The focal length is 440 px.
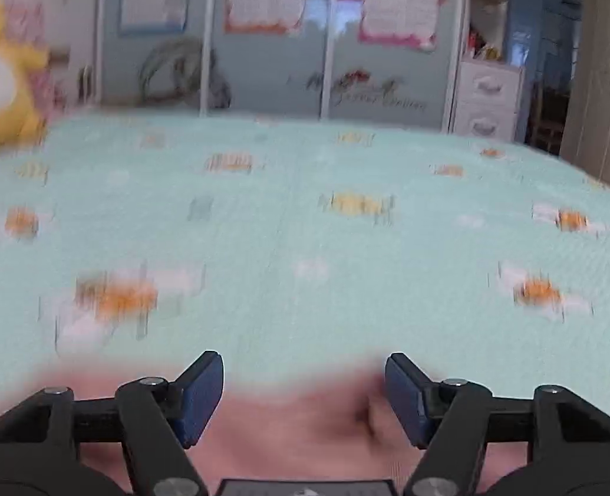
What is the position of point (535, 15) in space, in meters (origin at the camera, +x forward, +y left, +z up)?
(2.914, -1.898, 1.936)

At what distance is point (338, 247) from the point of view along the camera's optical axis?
0.619 metres

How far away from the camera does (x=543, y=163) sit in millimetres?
1243

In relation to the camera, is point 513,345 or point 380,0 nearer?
point 513,345

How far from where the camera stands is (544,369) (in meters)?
0.387

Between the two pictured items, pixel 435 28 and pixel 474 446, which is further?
pixel 435 28

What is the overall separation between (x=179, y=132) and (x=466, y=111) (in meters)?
1.634

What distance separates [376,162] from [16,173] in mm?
862

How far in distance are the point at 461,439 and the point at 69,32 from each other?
2532mm

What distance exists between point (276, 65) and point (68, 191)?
1.724 m

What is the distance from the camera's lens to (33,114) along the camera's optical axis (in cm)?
115.2

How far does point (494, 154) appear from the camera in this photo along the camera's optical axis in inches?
50.04

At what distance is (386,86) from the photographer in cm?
221.7

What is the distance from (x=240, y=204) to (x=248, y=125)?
693 mm

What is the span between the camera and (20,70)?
3.570 ft

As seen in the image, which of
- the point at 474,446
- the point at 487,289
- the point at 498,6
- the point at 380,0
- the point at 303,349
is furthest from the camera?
the point at 498,6

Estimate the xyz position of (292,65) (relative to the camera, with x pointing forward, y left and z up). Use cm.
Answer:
(221.8, 6.8, 97.4)

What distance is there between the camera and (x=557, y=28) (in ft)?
10.267

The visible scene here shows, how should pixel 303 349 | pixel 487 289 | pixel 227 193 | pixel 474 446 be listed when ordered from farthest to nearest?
pixel 227 193
pixel 487 289
pixel 303 349
pixel 474 446

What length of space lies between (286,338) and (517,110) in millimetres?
2282

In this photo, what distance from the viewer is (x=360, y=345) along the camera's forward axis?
0.417 metres

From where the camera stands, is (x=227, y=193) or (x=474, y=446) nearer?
(x=474, y=446)

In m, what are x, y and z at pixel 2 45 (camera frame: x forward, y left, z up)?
(1.017, 0.938, 0.633)
